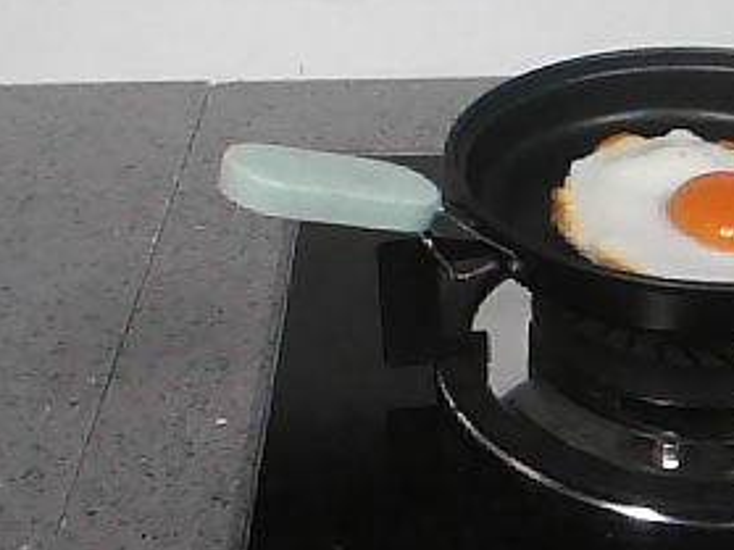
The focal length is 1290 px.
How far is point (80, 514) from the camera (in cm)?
41.0
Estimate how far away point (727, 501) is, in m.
0.39
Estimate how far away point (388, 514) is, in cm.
40.3
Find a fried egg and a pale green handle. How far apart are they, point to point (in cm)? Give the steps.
Fried egg: pixel (674, 206), depth ≈ 41.4 cm
Pale green handle: pixel (272, 180), depth ≈ 34.2 cm
Offset across the image ≈ 12.1 cm
Depth offset = 41.4 − 34.2 = 7.2 cm
Straight-line distance = √(offset across the image² + depth offset²) = √(12.1² + 7.2²) = 14.1 cm
